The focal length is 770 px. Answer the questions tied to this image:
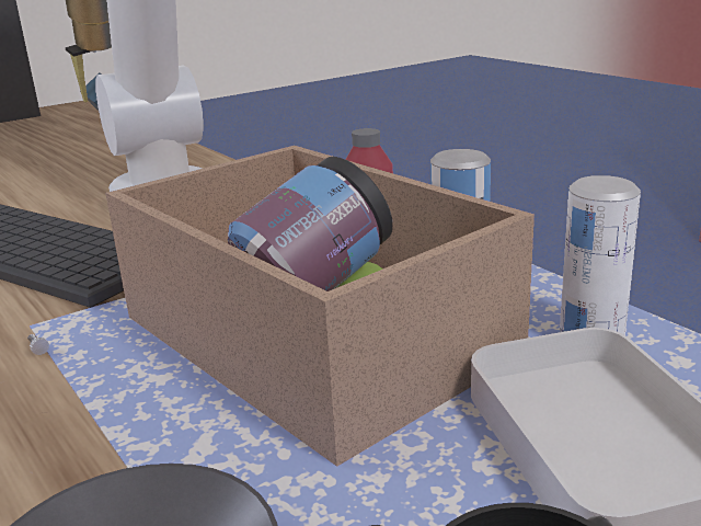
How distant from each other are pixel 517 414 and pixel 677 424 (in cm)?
10.8

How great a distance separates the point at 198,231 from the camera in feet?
1.868

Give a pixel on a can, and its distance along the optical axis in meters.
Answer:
[599,253], 0.576 meters

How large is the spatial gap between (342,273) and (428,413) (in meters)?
0.118

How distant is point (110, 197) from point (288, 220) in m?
0.213

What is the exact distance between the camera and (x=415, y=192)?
2.126ft

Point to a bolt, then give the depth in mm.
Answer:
(38,344), 655 mm

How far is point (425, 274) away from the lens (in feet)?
1.658

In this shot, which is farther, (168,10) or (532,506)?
(168,10)

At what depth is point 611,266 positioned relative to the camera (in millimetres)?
579

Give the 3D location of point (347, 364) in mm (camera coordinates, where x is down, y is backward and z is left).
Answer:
(63, -480, 2)

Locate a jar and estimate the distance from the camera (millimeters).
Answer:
[317,224], 527 millimeters

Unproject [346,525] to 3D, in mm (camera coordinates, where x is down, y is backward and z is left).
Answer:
(154, -451, 2)

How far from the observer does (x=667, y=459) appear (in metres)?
0.482

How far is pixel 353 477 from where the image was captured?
1.609 ft

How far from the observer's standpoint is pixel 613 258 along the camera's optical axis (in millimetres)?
576

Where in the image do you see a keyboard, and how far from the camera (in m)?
[22,248], 0.840 m

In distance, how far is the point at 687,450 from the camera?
1.603ft

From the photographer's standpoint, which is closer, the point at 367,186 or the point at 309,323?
the point at 309,323

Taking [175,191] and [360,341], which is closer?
[360,341]

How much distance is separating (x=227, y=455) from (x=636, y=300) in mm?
2005
